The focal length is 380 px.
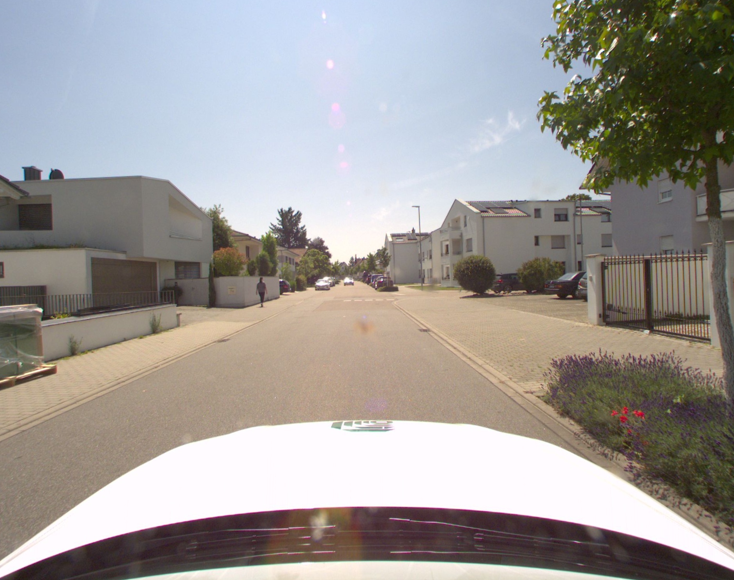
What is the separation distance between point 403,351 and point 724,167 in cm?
562

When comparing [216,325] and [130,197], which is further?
[130,197]

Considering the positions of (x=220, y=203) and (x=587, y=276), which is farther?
(x=220, y=203)

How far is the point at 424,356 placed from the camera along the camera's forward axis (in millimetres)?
7269

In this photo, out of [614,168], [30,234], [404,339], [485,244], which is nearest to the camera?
[614,168]

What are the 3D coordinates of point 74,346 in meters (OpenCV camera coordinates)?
(-6.55, 1.24, 8.31)

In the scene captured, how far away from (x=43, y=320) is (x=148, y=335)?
4514 mm

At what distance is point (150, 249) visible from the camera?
19.3m

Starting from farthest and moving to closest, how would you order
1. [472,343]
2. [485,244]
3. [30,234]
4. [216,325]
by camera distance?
[485,244] → [30,234] → [216,325] → [472,343]

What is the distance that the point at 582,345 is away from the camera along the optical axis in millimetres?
7709

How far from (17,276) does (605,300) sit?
21.6 meters

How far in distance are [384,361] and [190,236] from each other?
73.5ft

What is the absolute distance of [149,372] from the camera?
22.1ft

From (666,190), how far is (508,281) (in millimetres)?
10252

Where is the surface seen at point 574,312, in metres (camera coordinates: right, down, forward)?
(6.90, 0.74, 12.85)

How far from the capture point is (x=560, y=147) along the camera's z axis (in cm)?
338

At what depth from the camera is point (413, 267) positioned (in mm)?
68851

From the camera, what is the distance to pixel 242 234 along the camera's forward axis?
37.6 m

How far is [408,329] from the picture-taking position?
36.4 feet

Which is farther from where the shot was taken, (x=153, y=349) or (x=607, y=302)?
(x=607, y=302)

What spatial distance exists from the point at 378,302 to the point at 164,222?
42.1 feet

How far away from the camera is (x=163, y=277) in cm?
2277

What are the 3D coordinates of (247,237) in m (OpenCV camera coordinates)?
(-12.05, -5.28, 37.64)
